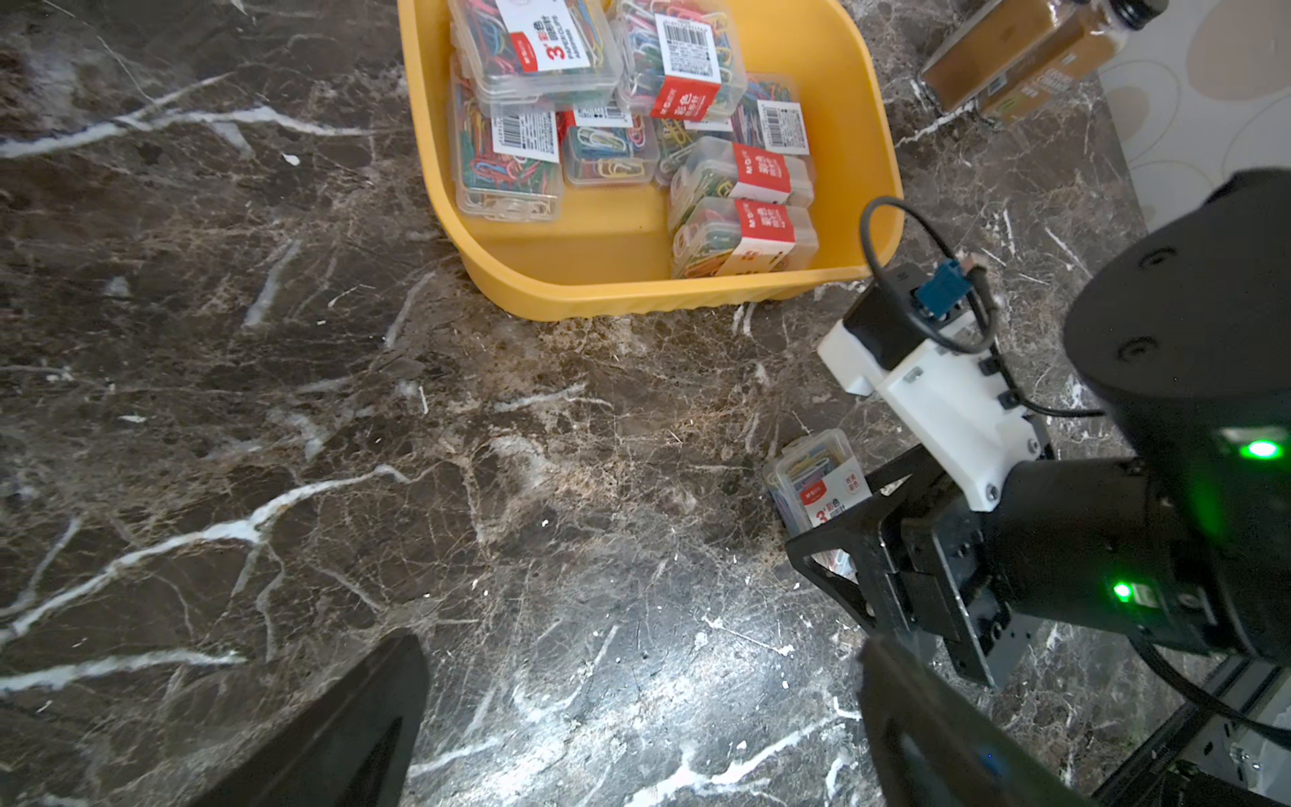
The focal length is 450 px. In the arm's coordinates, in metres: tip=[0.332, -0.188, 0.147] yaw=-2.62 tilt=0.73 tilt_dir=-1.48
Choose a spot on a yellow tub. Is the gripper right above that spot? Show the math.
Yellow tub: at (585, 264)
Spot straight below the gripper: (543, 564)
Gap right in the image ≈ 0.016 m
Gap up in the image ≈ 0.146 m
Image right, in the arm's axes = (cos(yaw), sin(yaw)) = (cos(-2.62), sin(-2.62)) = (-0.867, -0.498)
Image up, in the arm's axes = (-sin(yaw), cos(yaw)) = (0.498, -0.867)
Move = gap right × image right + gap up × image up = 0.016 × (-0.867, -0.498) + 0.146 × (0.498, -0.867) = (0.059, -0.135) m
New position = tip + move = (0.332, -0.188) + (0.059, -0.135) = (0.391, -0.323) m
Distance to move = √(0.059² + (-0.135)²) = 0.147 m
Lined up (within 0.02 m)? 0.147 ≥ 0.02, so no
